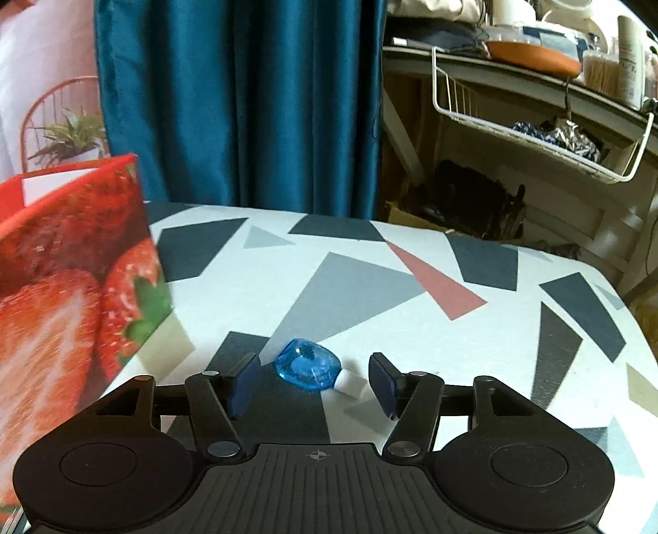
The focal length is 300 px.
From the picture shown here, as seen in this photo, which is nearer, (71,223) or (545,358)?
(71,223)

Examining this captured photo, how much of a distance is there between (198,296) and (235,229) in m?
0.134

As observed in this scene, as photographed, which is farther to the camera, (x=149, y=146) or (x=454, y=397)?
(x=149, y=146)

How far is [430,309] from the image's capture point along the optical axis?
0.814 ft

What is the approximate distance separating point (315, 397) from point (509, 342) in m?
0.165

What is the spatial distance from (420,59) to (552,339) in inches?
18.65

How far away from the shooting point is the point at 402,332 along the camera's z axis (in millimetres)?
227

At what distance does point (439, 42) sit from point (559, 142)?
0.318m

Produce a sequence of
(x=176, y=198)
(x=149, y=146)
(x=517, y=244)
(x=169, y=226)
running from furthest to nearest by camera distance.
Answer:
(x=517, y=244) > (x=176, y=198) > (x=149, y=146) > (x=169, y=226)

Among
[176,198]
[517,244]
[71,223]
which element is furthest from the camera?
[517,244]

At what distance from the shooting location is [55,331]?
0.124 metres

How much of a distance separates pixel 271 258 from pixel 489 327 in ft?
0.710

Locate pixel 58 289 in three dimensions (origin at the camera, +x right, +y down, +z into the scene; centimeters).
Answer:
(-13.8, 0.1, 12.4)

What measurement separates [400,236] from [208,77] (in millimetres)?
333

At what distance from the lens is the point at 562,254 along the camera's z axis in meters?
0.709

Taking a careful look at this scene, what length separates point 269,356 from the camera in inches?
8.14

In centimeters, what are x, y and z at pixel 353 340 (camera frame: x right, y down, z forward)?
(2.8, 3.8, 22.0)

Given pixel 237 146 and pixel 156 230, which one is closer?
pixel 156 230

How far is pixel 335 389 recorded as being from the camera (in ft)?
0.609

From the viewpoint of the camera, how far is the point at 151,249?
0.656 ft

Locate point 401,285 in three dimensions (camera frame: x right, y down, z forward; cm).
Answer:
(8.0, -0.2, 27.5)

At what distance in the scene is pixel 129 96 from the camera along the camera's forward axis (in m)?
0.339

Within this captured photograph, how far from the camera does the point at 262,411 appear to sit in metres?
0.171
